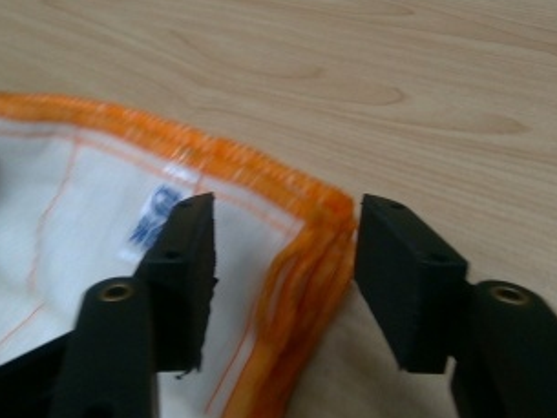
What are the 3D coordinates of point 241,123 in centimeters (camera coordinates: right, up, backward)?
(-1.8, 4.1, -18.8)

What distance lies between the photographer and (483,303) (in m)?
0.068

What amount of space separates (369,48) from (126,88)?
130mm

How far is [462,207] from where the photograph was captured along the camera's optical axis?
6.12 inches

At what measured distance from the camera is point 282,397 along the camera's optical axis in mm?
122

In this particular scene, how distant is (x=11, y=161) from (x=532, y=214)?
0.619ft

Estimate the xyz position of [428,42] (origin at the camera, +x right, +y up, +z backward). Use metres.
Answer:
(0.075, 0.084, -0.206)

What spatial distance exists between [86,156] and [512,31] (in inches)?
8.17

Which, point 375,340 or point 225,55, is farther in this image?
point 225,55

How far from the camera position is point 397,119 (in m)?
0.181

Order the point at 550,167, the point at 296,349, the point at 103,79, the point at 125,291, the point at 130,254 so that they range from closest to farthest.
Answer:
the point at 125,291, the point at 130,254, the point at 296,349, the point at 550,167, the point at 103,79

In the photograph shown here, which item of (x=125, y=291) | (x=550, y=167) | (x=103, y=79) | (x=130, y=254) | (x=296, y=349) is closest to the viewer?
(x=125, y=291)

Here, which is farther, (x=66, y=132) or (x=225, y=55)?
(x=225, y=55)

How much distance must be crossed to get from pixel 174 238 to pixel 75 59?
8.06 inches

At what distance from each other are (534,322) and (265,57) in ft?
0.601

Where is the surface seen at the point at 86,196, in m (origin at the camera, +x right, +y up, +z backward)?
(-0.065, 0.004, -0.129)

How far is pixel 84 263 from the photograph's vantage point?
106mm

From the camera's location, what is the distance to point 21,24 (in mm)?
254

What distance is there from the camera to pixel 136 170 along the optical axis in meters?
0.122

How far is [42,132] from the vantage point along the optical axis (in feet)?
0.436

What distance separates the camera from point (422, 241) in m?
0.078

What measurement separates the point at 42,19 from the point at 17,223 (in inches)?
7.56

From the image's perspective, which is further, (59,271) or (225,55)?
(225,55)
